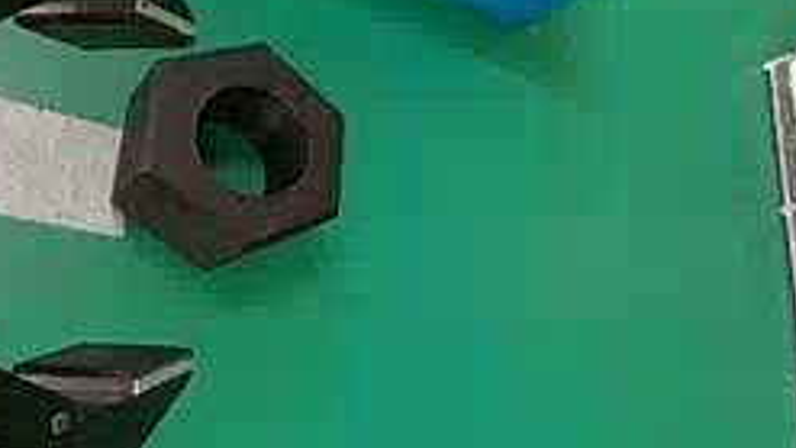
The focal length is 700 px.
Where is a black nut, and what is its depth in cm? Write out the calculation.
Location: (236, 88)
Edges: (117, 176), (339, 139)
Size in pixels = sqrt((339 - 117)^2 + (176 - 139)^2) = 225 px
True size ≈ 9.3 cm
Distance = focal length * true size / size in pixels = 700 * 9.3 / 225 = 28.9 cm
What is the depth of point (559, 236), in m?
0.47
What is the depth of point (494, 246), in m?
0.43
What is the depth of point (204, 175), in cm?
27.7
